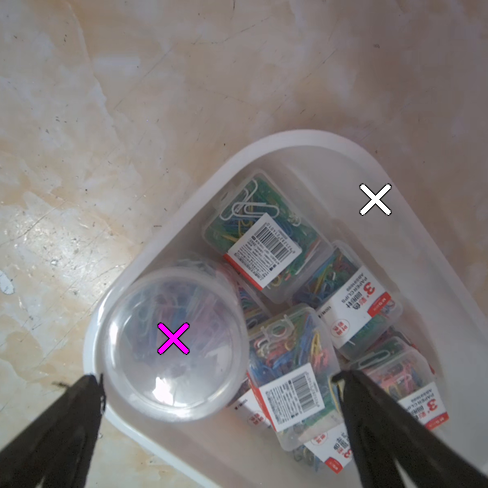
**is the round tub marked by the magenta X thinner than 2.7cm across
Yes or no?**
no

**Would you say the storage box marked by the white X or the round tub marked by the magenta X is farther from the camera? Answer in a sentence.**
Between the storage box marked by the white X and the round tub marked by the magenta X, the more distant from the lens is the storage box.

